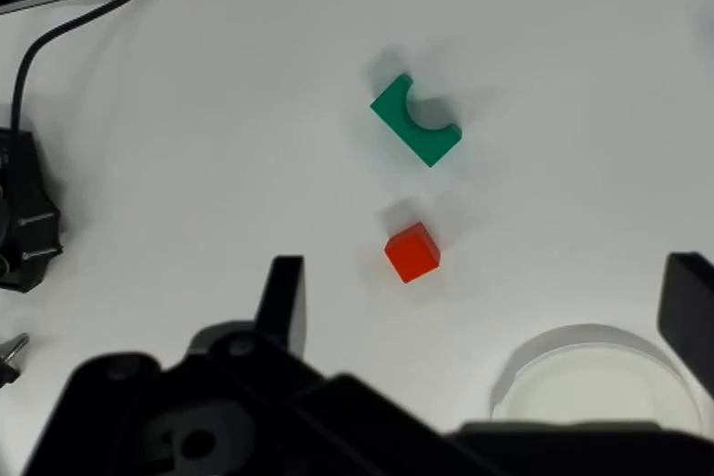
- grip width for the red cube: 4 centimetres
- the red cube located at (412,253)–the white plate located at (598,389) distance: 18 centimetres
